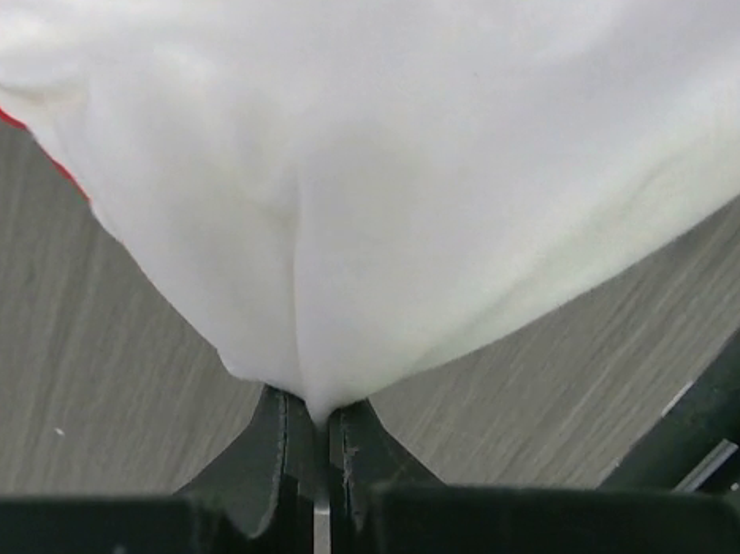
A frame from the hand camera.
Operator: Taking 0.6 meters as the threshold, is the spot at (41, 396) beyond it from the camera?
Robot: no
